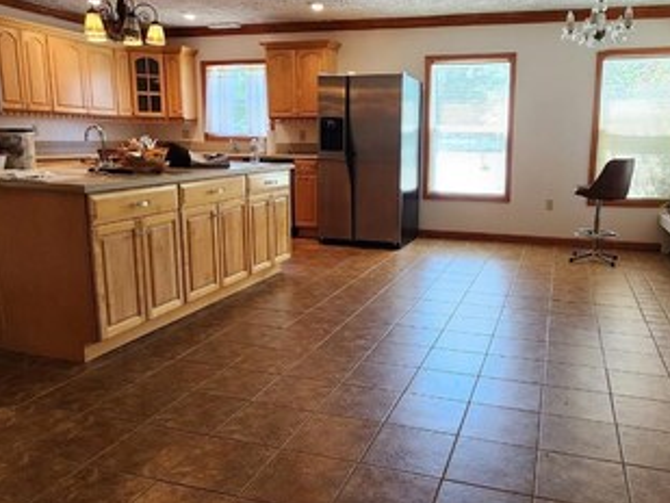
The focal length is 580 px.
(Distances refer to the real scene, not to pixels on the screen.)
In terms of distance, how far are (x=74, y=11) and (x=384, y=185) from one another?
3.75 metres

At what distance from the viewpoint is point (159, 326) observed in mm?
3610

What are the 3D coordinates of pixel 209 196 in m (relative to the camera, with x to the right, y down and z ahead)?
(-0.80, -0.36, 3.83)

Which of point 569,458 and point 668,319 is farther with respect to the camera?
point 668,319

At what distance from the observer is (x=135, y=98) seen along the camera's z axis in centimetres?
710

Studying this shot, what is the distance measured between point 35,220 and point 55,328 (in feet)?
1.85

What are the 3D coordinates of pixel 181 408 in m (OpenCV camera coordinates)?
(-0.65, 0.67, 2.56)

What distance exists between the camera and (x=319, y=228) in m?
6.48

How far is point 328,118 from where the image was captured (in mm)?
6128

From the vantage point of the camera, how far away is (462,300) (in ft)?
13.6

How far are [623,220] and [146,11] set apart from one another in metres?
5.48

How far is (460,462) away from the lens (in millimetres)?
2080

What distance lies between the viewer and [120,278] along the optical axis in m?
3.15

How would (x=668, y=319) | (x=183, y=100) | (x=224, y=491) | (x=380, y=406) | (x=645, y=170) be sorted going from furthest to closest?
(x=183, y=100), (x=645, y=170), (x=668, y=319), (x=380, y=406), (x=224, y=491)

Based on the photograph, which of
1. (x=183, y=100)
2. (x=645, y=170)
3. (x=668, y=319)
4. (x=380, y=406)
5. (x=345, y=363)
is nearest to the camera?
(x=380, y=406)

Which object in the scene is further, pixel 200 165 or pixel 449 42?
pixel 449 42

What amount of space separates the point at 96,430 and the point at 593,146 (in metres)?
5.39

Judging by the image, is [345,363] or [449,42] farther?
[449,42]

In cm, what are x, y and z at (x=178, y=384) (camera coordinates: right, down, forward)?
(-72, 62, 281)

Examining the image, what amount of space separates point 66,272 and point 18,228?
348 millimetres

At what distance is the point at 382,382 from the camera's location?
9.12 ft

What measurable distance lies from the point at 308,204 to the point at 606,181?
3152 mm

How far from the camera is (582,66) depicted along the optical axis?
5839 mm
